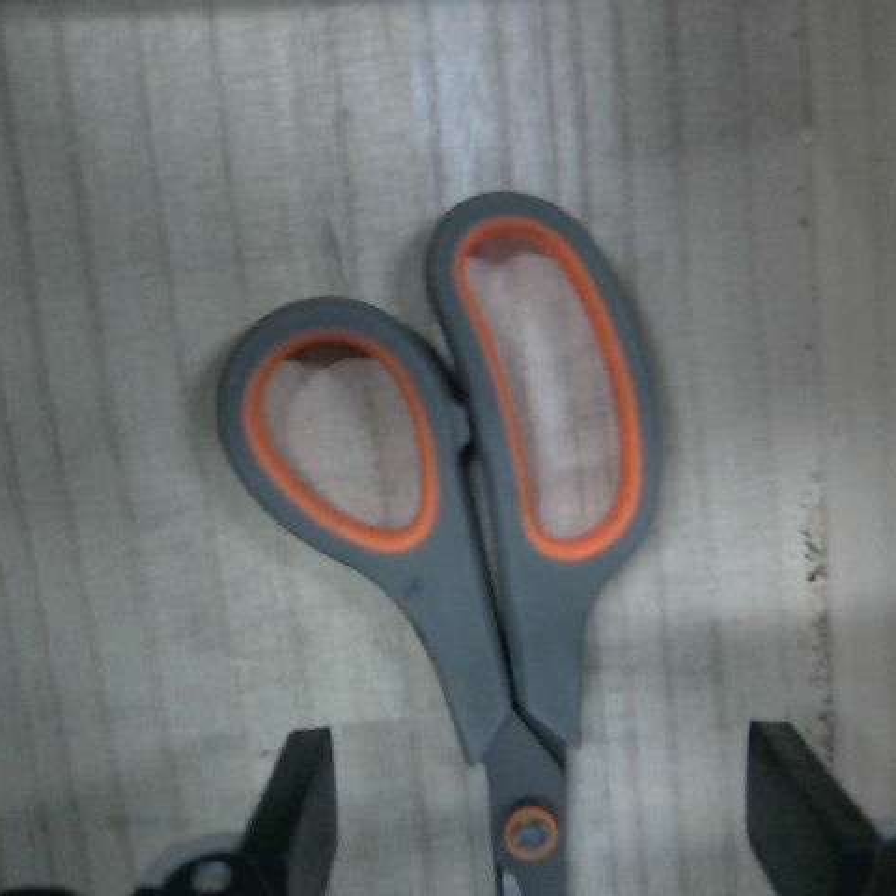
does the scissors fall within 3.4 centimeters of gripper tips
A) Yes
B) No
A
